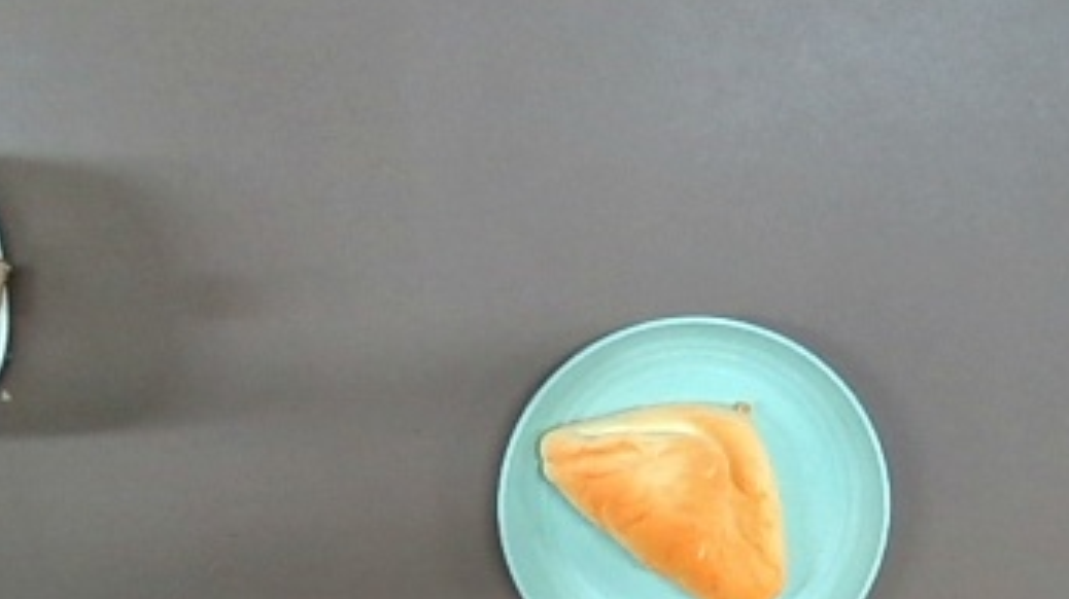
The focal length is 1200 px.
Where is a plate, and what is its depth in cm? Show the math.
Pixel: (588, 591)
Endpoints: (498, 506), (888, 506)
Size in the image = 888 − 498 = 390 px
Real size ≈ 19.9 cm
Depth = focal length × real size / size in the image = 1200 × 19.9 / 390 = 61.2 cm
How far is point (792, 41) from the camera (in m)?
0.589
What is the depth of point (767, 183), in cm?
60.1
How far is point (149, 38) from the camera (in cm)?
59.5
